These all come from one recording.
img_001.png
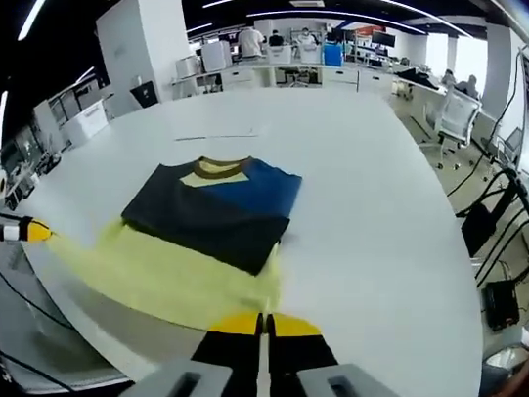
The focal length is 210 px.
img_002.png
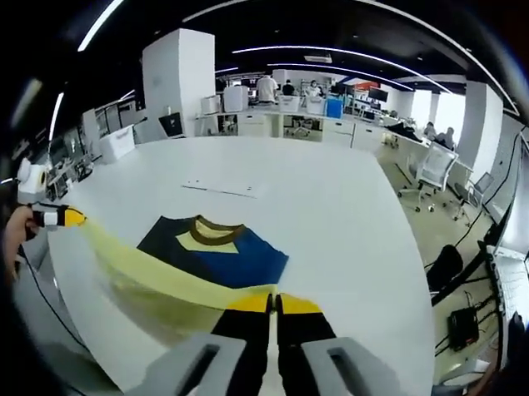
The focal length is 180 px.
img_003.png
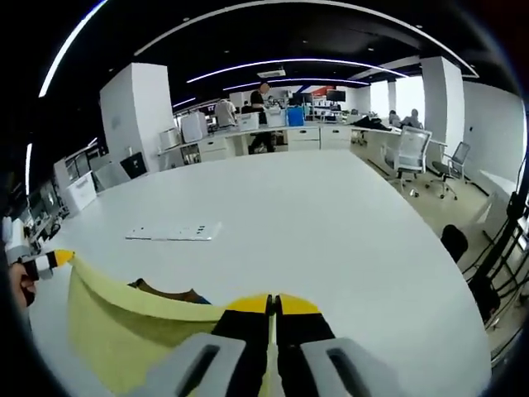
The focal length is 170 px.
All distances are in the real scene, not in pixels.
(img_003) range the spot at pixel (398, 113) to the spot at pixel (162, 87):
5.961 m.
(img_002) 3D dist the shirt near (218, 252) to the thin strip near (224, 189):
0.244 m.
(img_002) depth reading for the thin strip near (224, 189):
0.527 m.
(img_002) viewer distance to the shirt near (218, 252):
0.325 m.
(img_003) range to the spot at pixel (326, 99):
3.951 m.
